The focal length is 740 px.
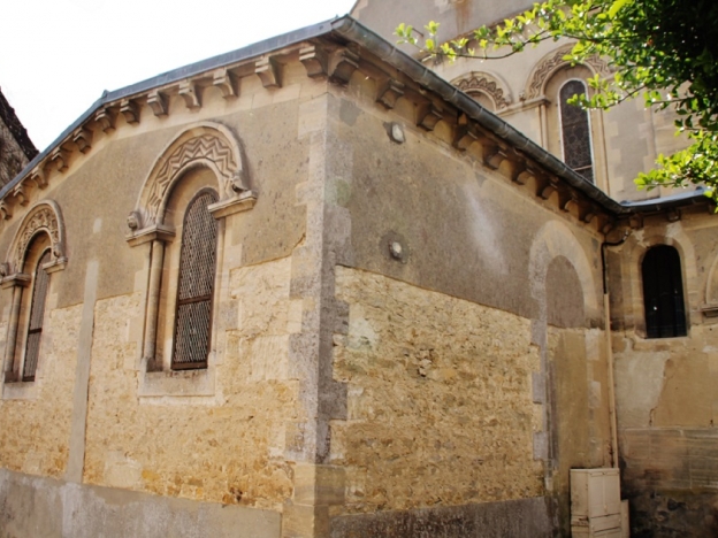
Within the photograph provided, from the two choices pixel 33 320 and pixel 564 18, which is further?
pixel 33 320

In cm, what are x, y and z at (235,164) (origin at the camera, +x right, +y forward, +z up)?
(-115, 686, 97)

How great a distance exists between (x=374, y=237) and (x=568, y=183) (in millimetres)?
3867

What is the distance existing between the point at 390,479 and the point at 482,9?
979 centimetres

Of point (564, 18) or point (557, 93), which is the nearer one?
point (564, 18)

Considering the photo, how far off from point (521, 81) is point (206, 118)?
729 centimetres

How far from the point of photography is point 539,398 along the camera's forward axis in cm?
842

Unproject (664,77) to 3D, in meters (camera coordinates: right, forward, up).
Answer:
(2.45, 5.92, 1.54)

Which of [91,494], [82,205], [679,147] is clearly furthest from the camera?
[679,147]

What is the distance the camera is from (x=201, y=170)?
749 cm

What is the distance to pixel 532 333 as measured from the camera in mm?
8556

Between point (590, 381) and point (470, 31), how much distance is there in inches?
269

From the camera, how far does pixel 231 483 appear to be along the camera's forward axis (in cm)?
615

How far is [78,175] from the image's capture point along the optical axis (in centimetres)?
937

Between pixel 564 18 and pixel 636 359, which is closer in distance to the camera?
pixel 564 18

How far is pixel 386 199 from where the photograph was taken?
22.1 ft

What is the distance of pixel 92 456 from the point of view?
7819 mm

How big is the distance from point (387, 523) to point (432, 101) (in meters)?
3.94

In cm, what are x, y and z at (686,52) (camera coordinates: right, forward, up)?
(253, 570, 168)

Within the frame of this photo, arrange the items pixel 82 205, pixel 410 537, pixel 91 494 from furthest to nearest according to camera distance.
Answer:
pixel 82 205 → pixel 91 494 → pixel 410 537

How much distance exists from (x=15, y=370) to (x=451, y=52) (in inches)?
290

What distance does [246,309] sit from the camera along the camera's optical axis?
6402 millimetres

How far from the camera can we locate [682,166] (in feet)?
23.1
